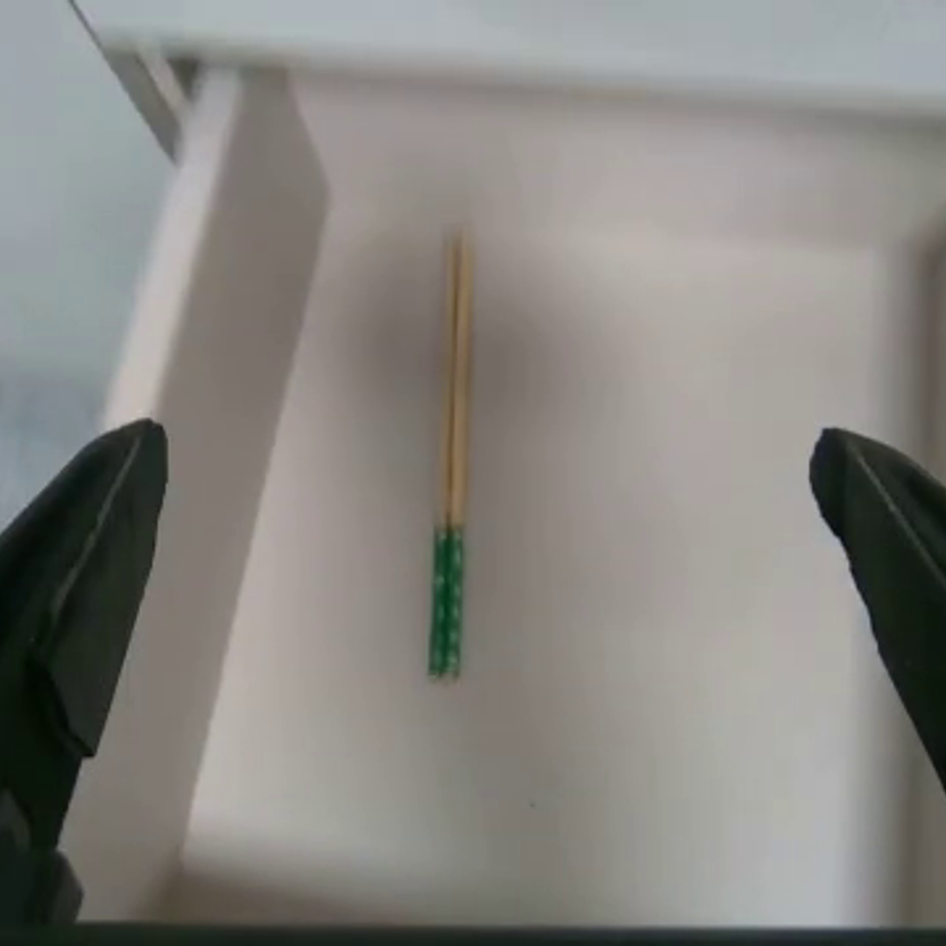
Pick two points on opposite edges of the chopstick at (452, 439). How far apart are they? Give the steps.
Real span ≈ 23.0 cm
Edge pixels: (444, 677), (459, 235)
Span in pixels = sqrt((459 - 444)^2 + (677 - 235)^2) = 442 px
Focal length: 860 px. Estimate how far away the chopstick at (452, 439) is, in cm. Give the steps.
Depth = focal length * real span / span in pixels = 860 * 23.0 / 442 = 44.8 cm
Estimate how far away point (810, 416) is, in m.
0.417
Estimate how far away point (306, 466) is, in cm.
44.4
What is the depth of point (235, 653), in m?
0.426
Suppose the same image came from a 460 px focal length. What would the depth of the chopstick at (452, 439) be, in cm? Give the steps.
Depth = focal length * real span / span in pixels = 460 * 23.0 / 442 = 23.9 cm
